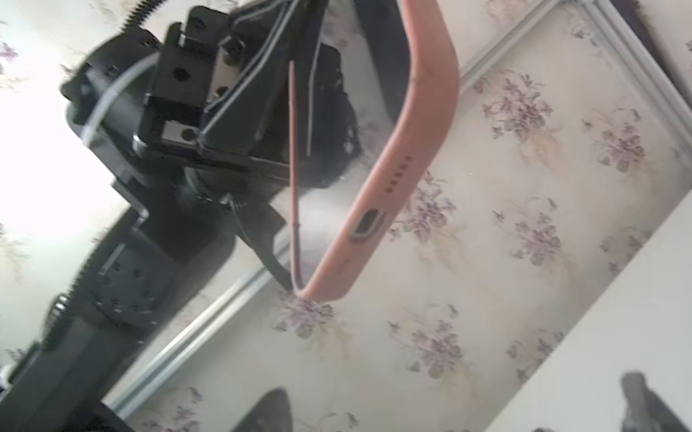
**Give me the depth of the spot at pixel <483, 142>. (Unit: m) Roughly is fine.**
approx. 0.80 metres

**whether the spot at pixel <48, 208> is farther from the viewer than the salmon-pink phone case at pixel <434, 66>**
yes

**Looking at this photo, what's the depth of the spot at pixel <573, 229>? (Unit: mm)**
approx. 813 millimetres

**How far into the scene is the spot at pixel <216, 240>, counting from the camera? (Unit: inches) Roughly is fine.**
approx. 14 inches

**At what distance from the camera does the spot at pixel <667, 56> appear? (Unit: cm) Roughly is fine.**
approx. 76 centimetres

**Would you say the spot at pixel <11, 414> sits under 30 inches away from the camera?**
yes

